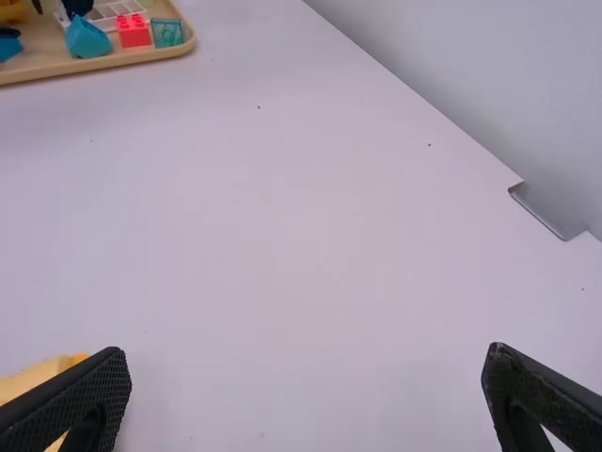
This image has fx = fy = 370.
How deep is the toy at pixel (x=167, y=30) relative to the fingertips, in the gripper's pointing direction?
Answer: About 39.6 centimeters.
How deep is the block at pixel (x=87, y=41) relative to the fingertips, in the gripper's pointing direction?
Answer: About 35.9 centimeters.
Across and up/down, how far is the block at pixel (x=87, y=41) from where the TCP is pointing?
Answer: Slide 22.8 centimeters left and 8.3 centimeters up.
how far left-right is the toy at pixel (x=167, y=30) relative to the hand
Answer: It's 15.3 centimeters left.
For the tool to point directly at the toy at pixel (x=167, y=30), does it move up or down in the camera picture?
Answer: Up, in the image.
